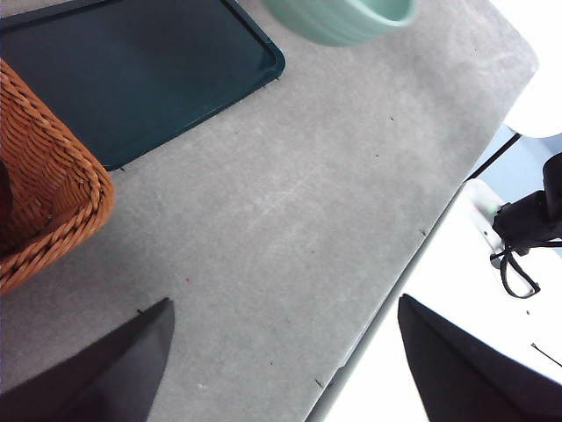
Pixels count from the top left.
Of the two, point (538, 212) and point (479, 29), the one nearest the camera is point (538, 212).
A straight line from point (189, 111) to point (479, 29) would be 0.629 meters long.
From where the picture was taken, point (189, 111) is about 0.391 meters away.
